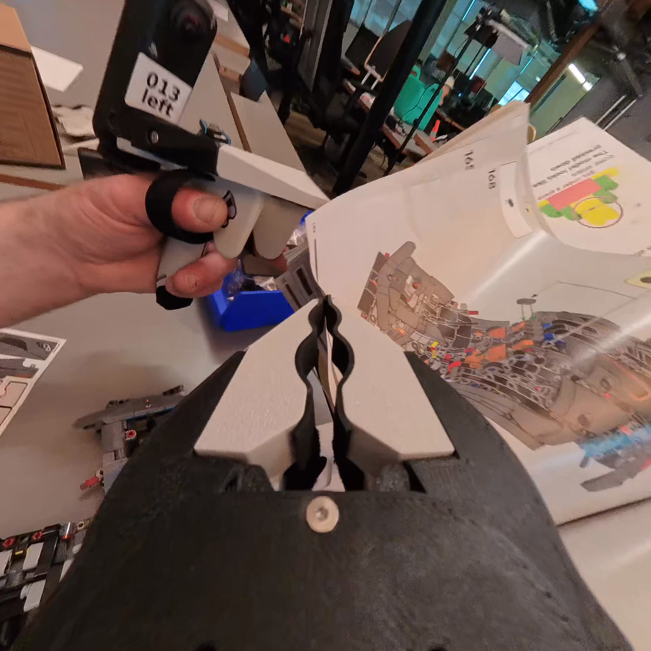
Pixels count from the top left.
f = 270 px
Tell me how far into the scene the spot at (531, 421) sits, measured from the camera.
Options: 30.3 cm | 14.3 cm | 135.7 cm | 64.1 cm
14.3 cm
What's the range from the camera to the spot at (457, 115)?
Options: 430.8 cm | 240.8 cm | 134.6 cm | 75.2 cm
430.8 cm
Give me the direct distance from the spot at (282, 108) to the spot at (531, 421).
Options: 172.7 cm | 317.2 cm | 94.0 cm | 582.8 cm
172.7 cm
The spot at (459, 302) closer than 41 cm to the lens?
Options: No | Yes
Yes
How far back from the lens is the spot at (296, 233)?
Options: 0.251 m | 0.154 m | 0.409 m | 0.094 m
0.409 m
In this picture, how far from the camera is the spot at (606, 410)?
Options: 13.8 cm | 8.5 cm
13.8 cm
